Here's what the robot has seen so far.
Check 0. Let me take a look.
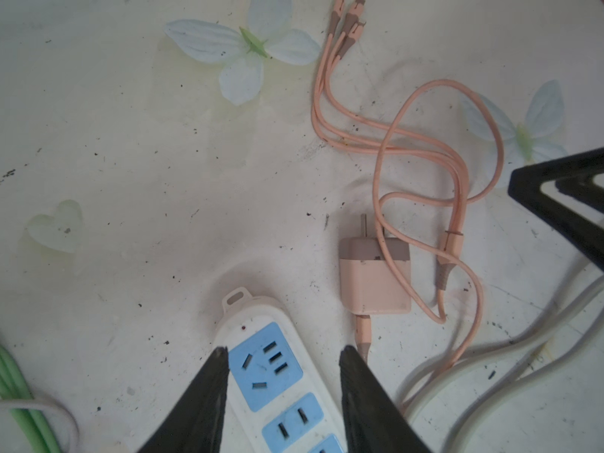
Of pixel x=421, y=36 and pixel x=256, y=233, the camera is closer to pixel x=256, y=233.
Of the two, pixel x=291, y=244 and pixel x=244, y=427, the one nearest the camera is pixel x=244, y=427.
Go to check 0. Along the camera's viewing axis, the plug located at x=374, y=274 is 16.6 cm out.
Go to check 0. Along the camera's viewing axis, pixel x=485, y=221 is 21.5 cm out.
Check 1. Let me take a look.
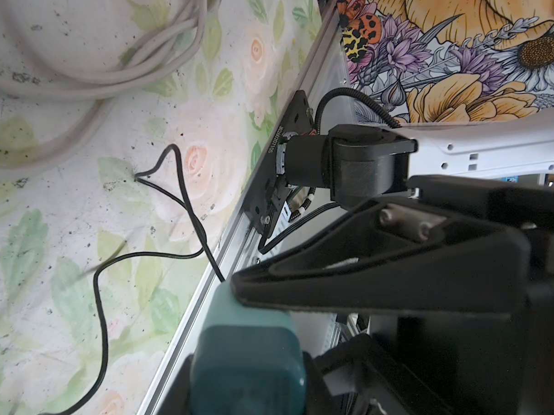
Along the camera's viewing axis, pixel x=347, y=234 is 12.5 cm out.
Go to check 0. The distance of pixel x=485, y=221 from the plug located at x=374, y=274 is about 11.7 cm.
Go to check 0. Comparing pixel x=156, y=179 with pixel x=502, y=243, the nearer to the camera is pixel x=156, y=179.
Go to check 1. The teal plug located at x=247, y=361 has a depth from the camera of 6.9 cm.
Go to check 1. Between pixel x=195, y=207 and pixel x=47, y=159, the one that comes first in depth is pixel x=47, y=159.
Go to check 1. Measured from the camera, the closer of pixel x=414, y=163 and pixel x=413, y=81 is pixel x=414, y=163.
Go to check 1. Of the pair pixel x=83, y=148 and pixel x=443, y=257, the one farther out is pixel x=83, y=148.
